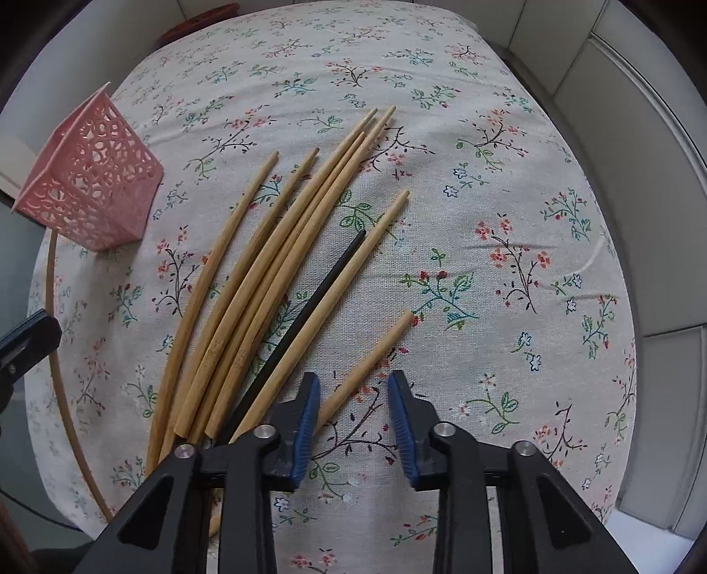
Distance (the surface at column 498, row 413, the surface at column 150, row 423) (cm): 19.9
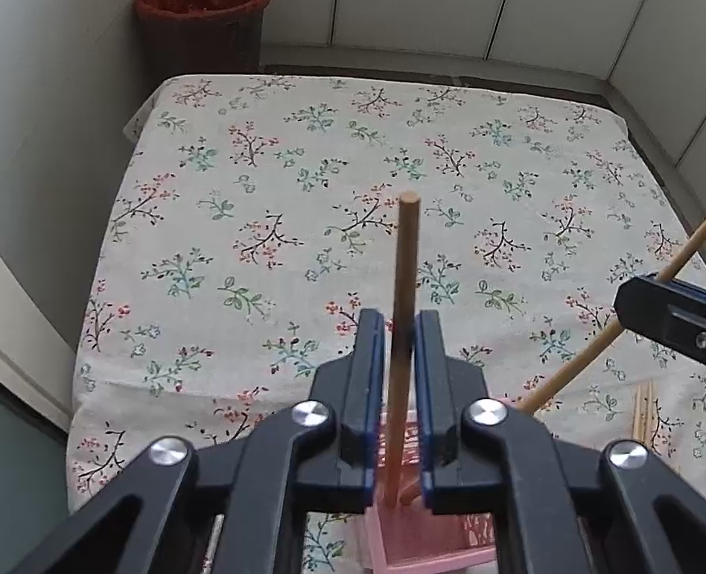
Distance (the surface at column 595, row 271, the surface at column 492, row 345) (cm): 13.8
